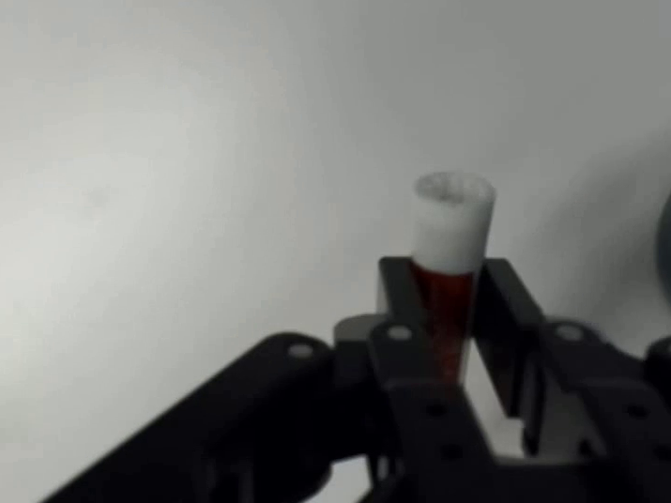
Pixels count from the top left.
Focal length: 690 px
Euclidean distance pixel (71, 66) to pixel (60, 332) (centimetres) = 11.4
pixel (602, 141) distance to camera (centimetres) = 26.4
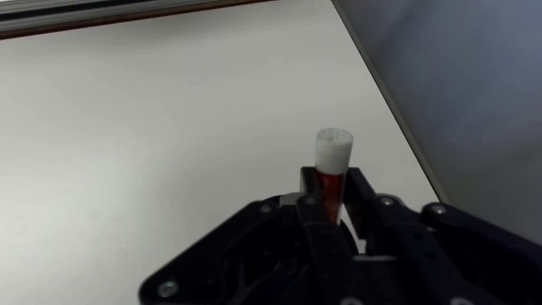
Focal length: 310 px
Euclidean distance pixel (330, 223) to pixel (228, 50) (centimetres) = 31.9
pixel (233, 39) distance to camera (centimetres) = 38.6
